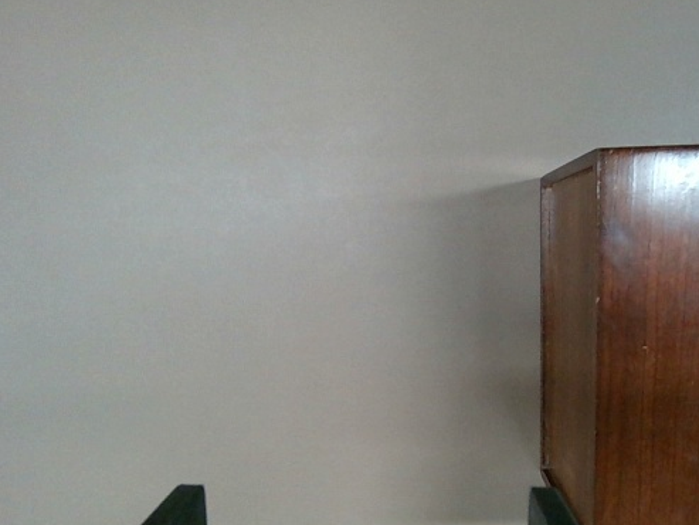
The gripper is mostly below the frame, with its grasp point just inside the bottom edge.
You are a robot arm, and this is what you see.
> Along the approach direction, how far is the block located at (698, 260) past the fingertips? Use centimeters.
About 25.6 cm
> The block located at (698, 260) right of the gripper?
Yes
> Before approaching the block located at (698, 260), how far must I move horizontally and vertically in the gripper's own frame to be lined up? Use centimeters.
Right by 23.4 cm / up by 7.6 cm
